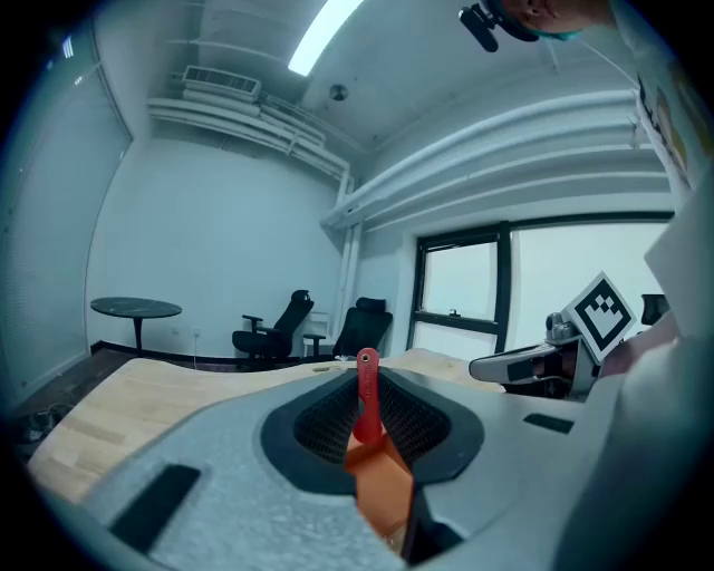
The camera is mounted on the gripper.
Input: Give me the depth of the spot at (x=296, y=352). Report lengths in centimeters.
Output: 204.6 centimeters
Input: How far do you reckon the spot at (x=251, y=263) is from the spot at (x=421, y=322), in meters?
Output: 2.029 meters
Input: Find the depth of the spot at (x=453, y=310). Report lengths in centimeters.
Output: 151.8 centimeters
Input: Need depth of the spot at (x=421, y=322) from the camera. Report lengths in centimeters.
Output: 176.2 centimeters
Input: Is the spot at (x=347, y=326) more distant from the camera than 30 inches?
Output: yes
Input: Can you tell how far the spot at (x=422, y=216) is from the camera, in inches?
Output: 61.7 inches
